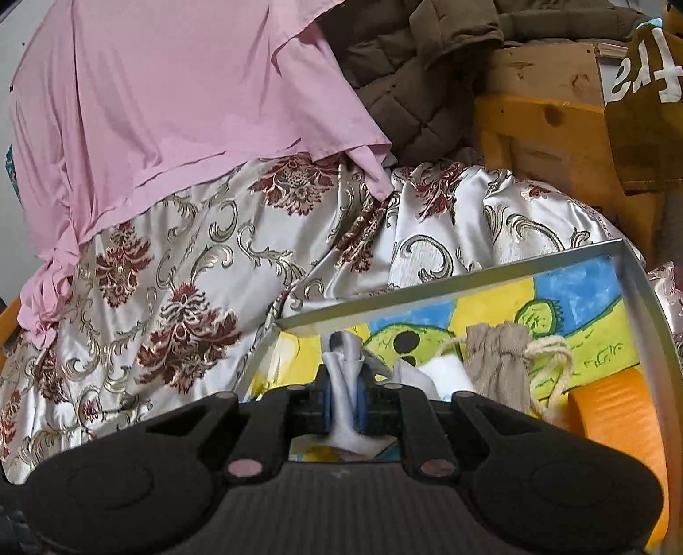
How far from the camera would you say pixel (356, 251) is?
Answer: Approximately 453 millimeters
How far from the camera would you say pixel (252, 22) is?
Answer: Approximately 634 millimeters
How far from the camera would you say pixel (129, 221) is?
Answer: Approximately 550 millimeters
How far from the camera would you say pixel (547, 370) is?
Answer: Approximately 172 millimeters
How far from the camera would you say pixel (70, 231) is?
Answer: Approximately 691 millimeters
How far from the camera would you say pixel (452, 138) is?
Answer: Approximately 466 millimeters
